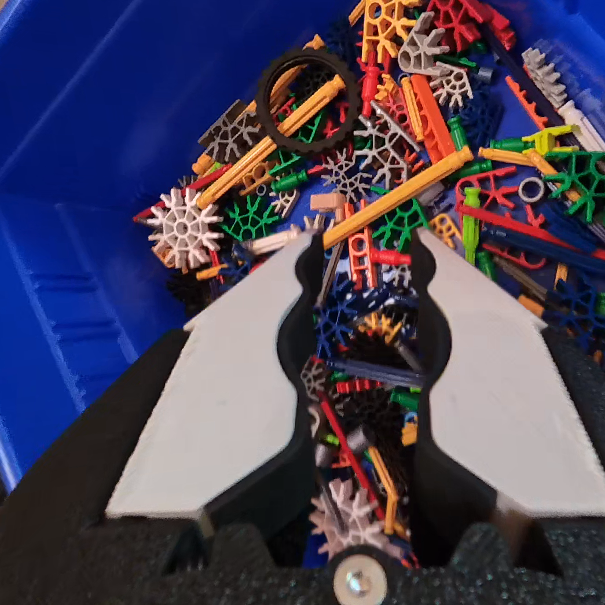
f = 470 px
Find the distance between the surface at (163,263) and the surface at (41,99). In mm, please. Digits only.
89

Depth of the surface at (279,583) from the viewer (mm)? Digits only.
53

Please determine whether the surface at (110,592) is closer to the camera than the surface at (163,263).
Yes.

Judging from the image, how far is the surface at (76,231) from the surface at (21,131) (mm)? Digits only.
46

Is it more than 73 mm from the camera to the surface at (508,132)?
Yes.

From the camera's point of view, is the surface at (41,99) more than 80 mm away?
Yes.

